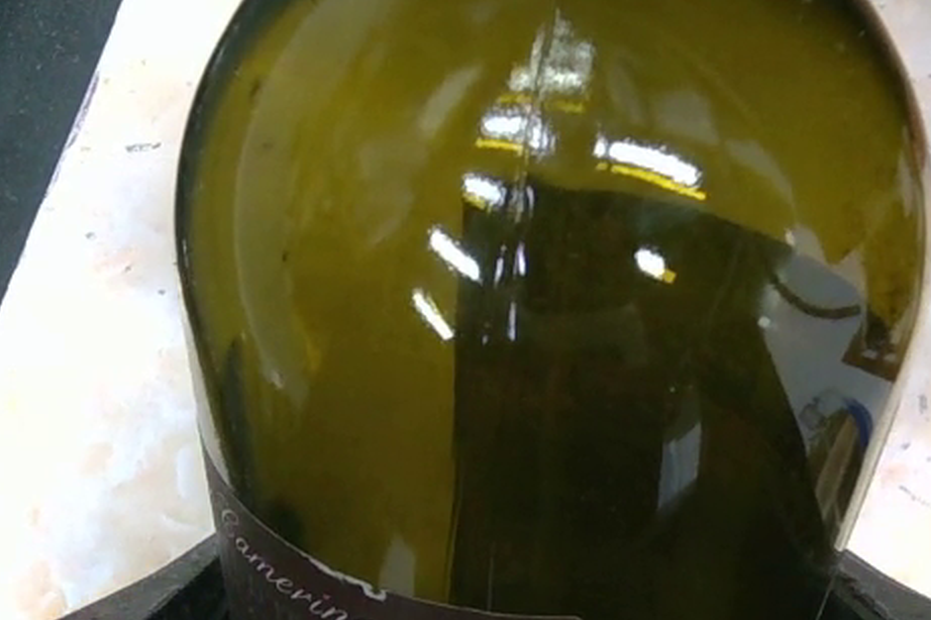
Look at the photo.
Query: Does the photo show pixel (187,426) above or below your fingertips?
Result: above
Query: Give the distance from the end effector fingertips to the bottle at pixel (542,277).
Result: 3.6 inches
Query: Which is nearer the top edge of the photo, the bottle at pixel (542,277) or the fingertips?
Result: the bottle at pixel (542,277)
